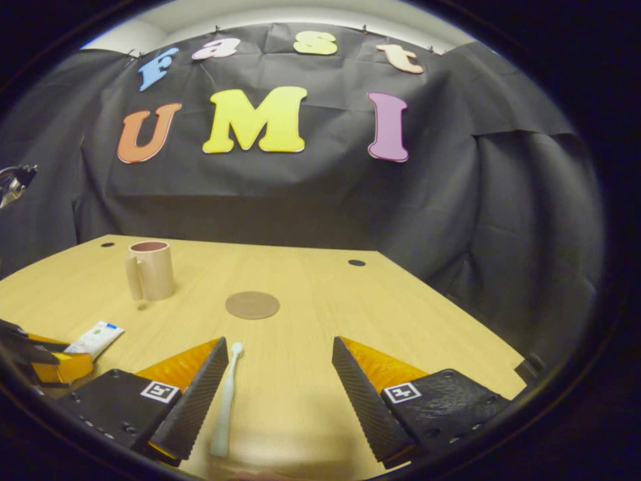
Input: How far is the spot at pixel x=300, y=405 away from the spot at pixel x=125, y=201, in millimetres? Return JSON.
Output: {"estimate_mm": 909}
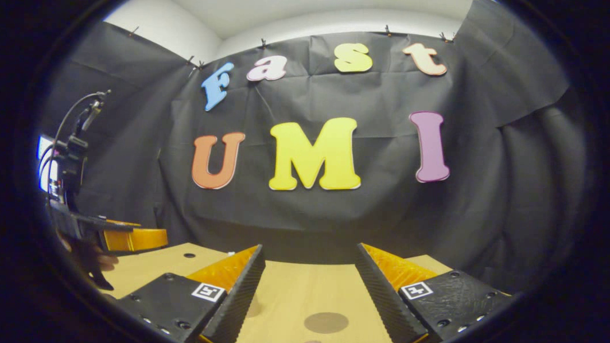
Input: How far is the spot at pixel x=180, y=103 away from the spot at pixel x=381, y=293, in millimetres? Return JSON.
Output: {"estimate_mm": 1413}
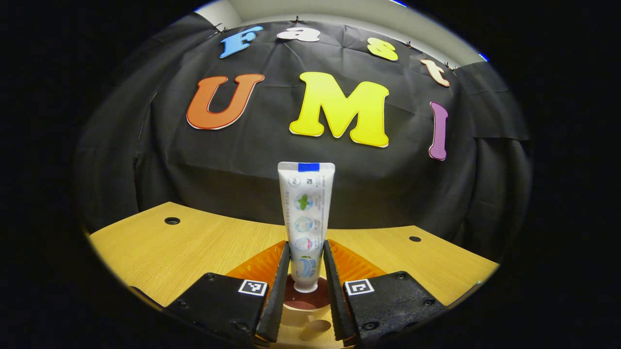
Input: How far is the spot at pixel x=224, y=260 away from the spot at pixel x=219, y=126, in millimetres? Return JSON.
Output: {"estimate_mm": 443}
